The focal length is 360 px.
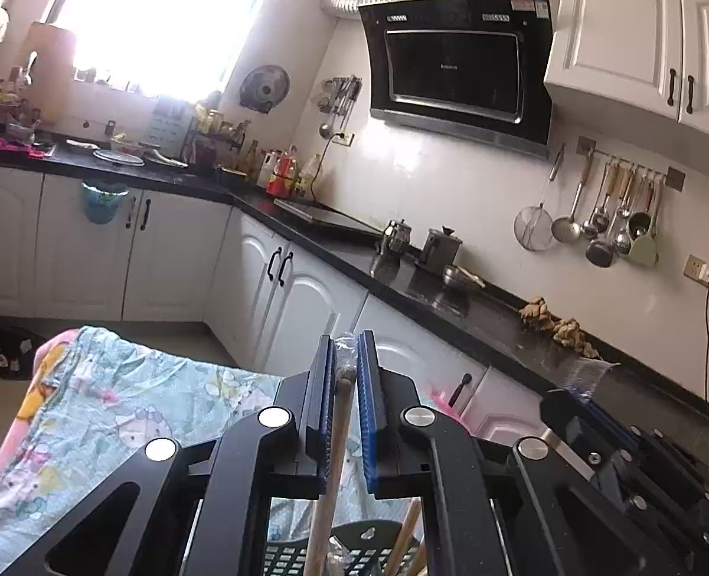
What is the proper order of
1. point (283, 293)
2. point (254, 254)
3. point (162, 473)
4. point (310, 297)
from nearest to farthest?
point (162, 473) < point (310, 297) < point (283, 293) < point (254, 254)

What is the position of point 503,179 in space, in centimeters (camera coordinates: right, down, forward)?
(57.6, -40.7, 127.5)

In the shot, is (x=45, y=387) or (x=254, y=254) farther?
(x=254, y=254)

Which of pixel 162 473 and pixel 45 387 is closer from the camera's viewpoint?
pixel 162 473

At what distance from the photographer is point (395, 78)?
56.39 inches

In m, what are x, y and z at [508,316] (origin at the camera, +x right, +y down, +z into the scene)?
(0.484, 0.095, 1.074)

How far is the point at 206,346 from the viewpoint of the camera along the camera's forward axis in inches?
59.36

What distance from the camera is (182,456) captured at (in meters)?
0.069

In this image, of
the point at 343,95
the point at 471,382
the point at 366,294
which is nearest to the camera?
the point at 471,382

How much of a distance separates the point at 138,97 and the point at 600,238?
82.84 inches

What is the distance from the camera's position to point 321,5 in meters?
1.780

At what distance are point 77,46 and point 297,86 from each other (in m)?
1.322

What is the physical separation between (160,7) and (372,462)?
211.9cm

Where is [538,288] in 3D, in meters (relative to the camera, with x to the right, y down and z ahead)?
(0.660, 0.010, 1.189)

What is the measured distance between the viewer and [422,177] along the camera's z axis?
152.0 cm

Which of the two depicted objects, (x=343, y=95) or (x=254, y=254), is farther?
(x=343, y=95)

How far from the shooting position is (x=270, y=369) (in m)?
1.301

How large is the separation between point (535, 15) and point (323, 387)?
128.9 centimetres

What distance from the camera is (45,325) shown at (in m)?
1.067

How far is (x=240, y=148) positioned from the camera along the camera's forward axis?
1822 mm

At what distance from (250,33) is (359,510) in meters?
2.166

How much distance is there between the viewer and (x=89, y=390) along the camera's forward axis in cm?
41.1

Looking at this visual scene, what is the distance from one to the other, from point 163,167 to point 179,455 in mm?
1677
